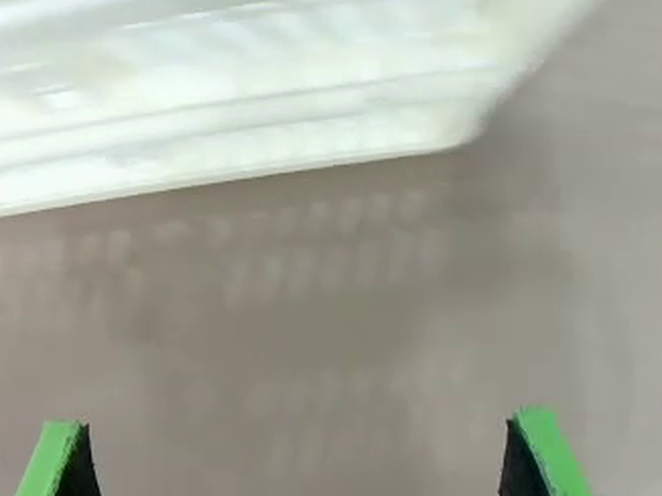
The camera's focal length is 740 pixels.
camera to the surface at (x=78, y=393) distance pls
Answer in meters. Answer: 0.253 m.
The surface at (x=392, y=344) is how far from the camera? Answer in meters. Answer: 0.257 m.
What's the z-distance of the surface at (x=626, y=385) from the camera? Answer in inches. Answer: 10.2 in.
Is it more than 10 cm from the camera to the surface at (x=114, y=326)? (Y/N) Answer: Y.
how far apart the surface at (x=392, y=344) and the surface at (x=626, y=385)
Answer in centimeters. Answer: 9.1 cm.
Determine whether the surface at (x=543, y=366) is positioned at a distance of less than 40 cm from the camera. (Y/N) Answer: Y.
